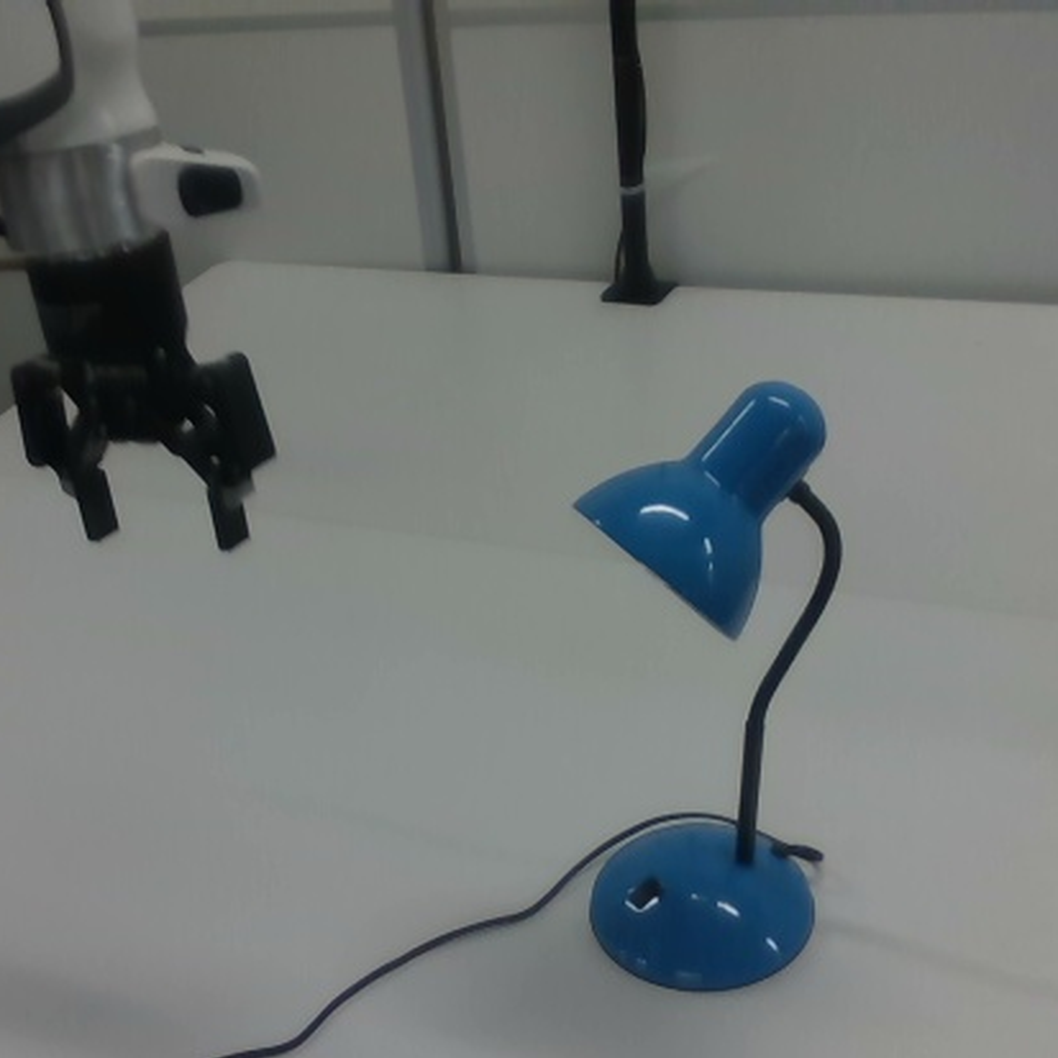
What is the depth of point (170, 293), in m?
0.790
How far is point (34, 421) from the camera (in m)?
0.853
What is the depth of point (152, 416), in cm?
80.3
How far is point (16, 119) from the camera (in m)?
0.689
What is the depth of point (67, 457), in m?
0.853
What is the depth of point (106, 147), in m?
0.737
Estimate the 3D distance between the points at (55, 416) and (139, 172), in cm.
16.6
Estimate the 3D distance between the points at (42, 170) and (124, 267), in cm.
6.0
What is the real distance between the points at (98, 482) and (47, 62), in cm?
25.1
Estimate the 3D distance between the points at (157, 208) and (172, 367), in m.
0.080
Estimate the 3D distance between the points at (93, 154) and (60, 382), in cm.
14.6
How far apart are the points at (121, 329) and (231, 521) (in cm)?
11.6
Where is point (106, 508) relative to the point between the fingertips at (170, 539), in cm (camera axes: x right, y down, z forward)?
-3.9, -1.8, 1.8
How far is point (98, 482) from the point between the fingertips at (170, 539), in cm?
5.4
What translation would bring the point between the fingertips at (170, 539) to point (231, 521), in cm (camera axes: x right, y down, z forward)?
3.8, -0.8, -3.8
